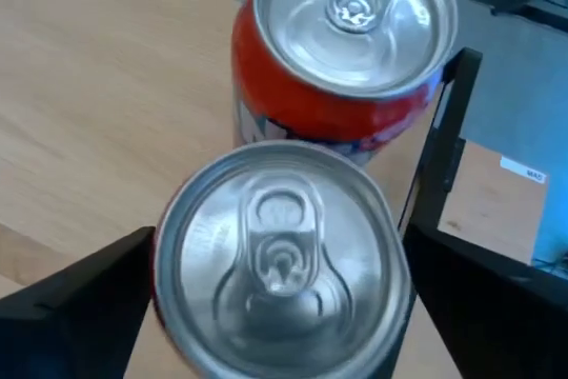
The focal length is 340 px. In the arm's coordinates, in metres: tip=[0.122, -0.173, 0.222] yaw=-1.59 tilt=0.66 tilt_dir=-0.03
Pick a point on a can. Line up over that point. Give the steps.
Can: pixel (283, 278)
Spot straight below the gripper: (282, 248)
Error right in the image ≈ -0.004 m
Error up in the image ≈ -0.011 m
Image right, in the arm's axes = (cos(yaw), sin(yaw)) = (cos(-1.59), sin(-1.59)) = (-0.019, -1.000)
Image up, in the arm's axes = (-sin(yaw), cos(yaw)) = (1.000, -0.019)
Move = error right × image right + error up × image up = -0.004 × (-0.019, -1.000) + (-0.011) × (1.000, -0.019) = (-0.011, 0.004) m
New position = tip + move = (0.122, -0.173) + (-0.011, 0.004) = (0.111, -0.169) m
Distance to move = √((-0.011)² + 0.004²) = 0.012 m
Lined up before moving (within 0.02 m)? 0.012 < 0.02, so yes
